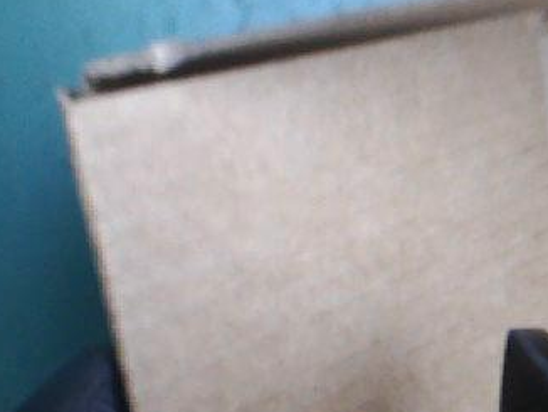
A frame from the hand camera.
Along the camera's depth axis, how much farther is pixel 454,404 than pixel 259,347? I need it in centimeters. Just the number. 2.2
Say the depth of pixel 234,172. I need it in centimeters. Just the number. 11.8
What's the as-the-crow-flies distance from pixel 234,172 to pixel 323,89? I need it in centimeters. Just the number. 2.0
